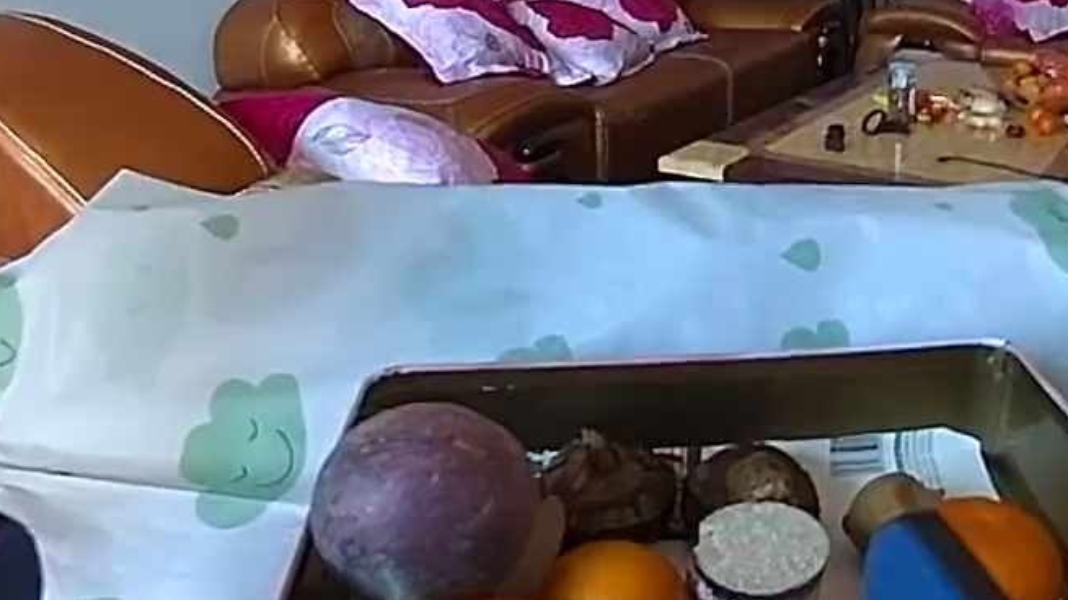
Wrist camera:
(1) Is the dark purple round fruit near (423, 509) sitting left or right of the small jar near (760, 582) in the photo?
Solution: left
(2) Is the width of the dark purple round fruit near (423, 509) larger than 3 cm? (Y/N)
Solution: Y
